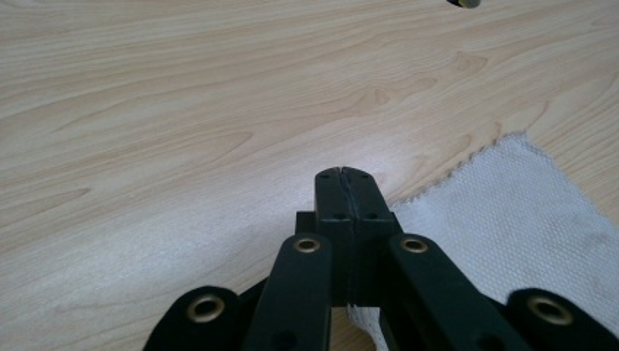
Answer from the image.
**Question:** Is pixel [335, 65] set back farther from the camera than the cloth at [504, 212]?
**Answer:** Yes

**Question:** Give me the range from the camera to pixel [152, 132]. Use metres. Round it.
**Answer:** Approximately 0.20 metres.

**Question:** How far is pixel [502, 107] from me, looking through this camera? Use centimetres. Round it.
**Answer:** About 26 centimetres from the camera.

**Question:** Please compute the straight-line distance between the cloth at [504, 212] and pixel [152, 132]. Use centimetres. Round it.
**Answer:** ~24 centimetres

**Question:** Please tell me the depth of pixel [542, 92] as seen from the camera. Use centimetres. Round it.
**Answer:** Roughly 28 centimetres from the viewpoint.

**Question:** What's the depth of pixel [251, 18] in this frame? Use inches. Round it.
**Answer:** Roughly 10 inches from the viewpoint.

